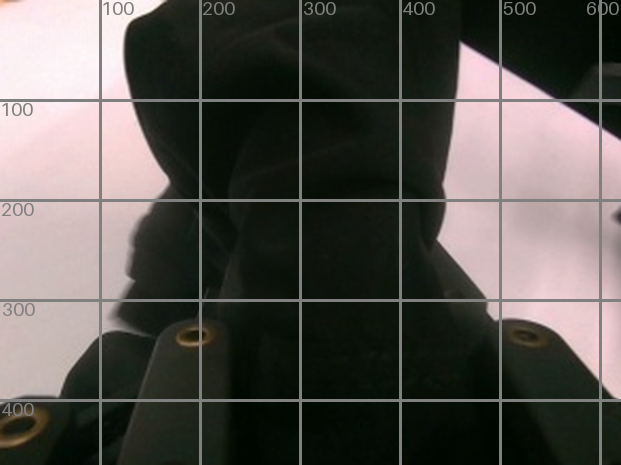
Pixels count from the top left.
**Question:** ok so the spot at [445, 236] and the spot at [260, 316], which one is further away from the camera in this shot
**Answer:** The spot at [445, 236]

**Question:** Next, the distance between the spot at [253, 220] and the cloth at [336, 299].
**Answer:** 2.1 centimetres

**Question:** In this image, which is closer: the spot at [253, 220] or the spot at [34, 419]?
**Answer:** The spot at [34, 419]

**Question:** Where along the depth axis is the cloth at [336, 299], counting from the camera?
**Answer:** 7.1 centimetres

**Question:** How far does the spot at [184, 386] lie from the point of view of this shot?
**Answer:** 6.2 centimetres

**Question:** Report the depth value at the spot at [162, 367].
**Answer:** 6.6 centimetres

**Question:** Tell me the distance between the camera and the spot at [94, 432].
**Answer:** 6.5 centimetres

